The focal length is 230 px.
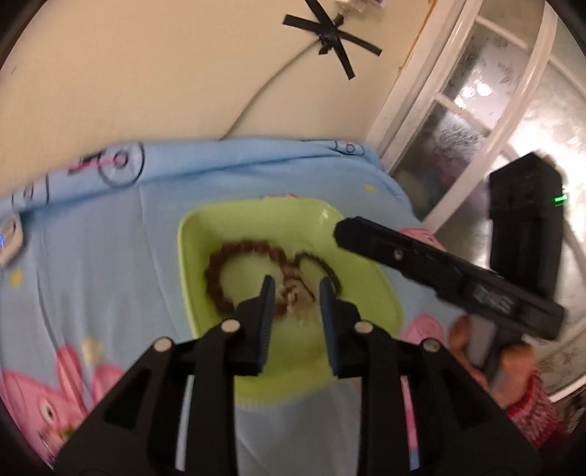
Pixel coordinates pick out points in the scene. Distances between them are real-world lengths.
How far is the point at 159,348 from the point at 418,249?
4.65 inches

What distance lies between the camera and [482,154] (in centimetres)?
32.1

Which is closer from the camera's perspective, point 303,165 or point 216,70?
point 216,70

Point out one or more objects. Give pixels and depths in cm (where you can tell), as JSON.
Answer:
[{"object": "thin dark bracelet", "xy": [326, 267]}, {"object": "brown bead bracelet", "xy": [220, 267]}, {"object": "blue cartoon sheet", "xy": [92, 256]}, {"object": "green tray", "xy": [190, 256], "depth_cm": 17.0}]

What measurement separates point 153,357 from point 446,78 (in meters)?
0.642

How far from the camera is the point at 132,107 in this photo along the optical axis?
19.5 centimetres

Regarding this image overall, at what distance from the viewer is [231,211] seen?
207 millimetres

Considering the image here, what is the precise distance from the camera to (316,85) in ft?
1.093

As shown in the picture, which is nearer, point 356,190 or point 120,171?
point 120,171

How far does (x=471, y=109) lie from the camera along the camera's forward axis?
33.5cm

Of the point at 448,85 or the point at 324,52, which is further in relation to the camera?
the point at 448,85

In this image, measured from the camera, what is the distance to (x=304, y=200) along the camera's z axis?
0.245 metres

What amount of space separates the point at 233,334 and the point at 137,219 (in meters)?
0.220

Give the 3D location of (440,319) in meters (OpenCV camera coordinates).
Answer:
(0.206, 0.124, 0.257)

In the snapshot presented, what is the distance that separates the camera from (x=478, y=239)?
1.277 feet

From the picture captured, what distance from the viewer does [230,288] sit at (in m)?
0.201

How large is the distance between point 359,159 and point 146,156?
0.402m

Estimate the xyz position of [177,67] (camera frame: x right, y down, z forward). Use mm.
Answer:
(-146, -203, 194)
